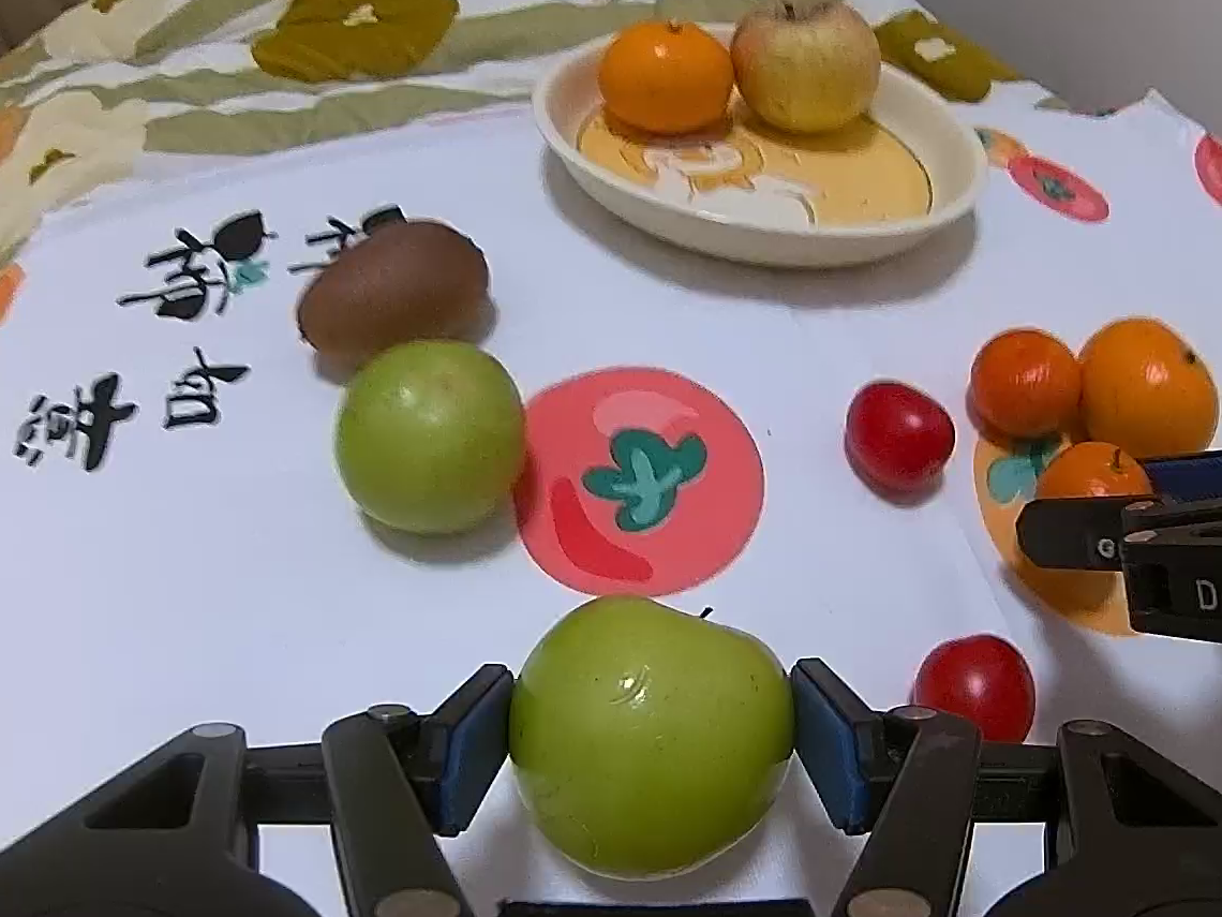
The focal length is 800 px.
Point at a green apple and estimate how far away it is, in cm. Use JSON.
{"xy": [650, 720], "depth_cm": 12.2}
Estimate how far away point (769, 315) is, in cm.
28.2
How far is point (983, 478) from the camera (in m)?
0.245
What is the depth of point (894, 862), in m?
0.069
